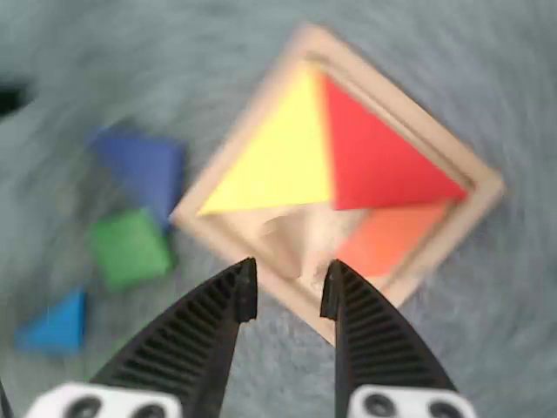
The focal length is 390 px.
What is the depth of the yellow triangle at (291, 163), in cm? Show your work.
Physical size ~ 4.9 cm
Opposite edges: (252, 137), (331, 191)
Apparent size = sqrt((331 - 252)**2 + (191 - 137)**2) = 96 px
Depth = focal length * physical size / apparent size = 390 * 4.9 / 96 = 19.9 cm
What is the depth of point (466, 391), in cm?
22.3
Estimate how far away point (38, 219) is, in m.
0.212
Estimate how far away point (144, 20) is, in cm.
19.6
